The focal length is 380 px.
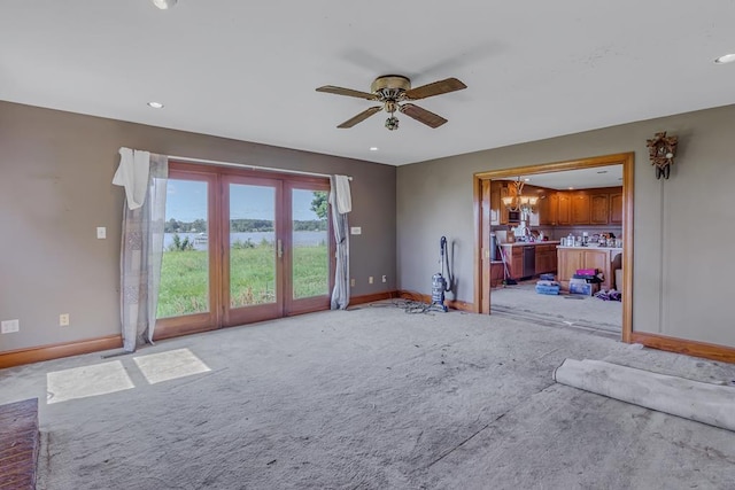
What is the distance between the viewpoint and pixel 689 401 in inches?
104

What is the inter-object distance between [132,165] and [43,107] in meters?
0.91

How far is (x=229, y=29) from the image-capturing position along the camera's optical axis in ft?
7.67

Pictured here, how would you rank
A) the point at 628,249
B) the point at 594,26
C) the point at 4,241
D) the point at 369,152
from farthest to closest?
the point at 369,152
the point at 628,249
the point at 4,241
the point at 594,26

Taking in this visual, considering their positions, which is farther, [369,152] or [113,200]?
[369,152]

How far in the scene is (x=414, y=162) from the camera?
6.76 m

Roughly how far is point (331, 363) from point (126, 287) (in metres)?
2.45

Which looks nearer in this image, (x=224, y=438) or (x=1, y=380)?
(x=224, y=438)

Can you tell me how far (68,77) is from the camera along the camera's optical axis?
9.98ft

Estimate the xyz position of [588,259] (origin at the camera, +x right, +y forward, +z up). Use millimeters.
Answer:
(4613, 7898, -312)

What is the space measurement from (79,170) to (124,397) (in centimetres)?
250

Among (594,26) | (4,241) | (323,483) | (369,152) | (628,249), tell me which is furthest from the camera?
(369,152)

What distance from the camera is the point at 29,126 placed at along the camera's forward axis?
3.73 m

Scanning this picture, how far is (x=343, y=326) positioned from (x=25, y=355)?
3355 millimetres

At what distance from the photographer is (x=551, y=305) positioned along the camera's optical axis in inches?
255

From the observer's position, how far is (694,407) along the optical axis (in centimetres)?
258

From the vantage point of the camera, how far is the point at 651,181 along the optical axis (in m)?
4.20

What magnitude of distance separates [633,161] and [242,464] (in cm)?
485

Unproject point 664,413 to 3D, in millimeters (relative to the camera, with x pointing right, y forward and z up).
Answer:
(2097, 2674, -1192)

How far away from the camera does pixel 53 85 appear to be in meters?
3.21

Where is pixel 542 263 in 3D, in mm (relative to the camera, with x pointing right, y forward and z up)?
(4529, 9789, -475)

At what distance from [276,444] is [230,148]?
3900mm
